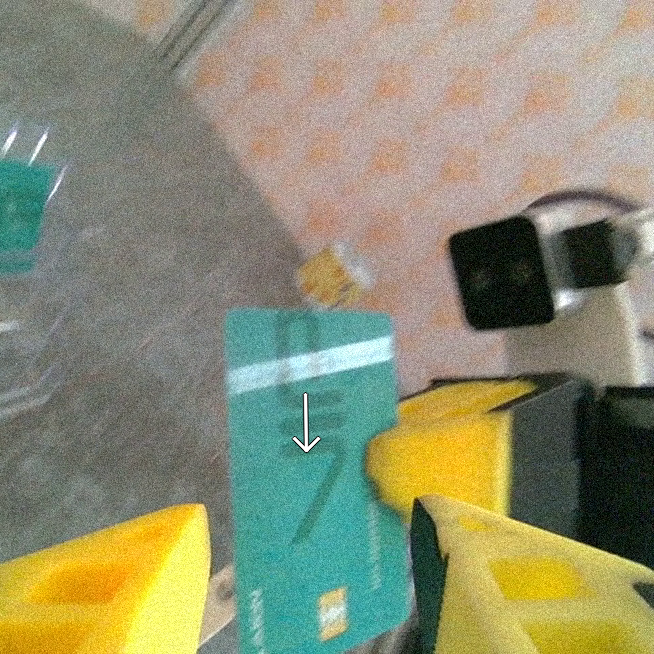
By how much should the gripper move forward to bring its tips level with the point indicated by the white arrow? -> 0.035 m
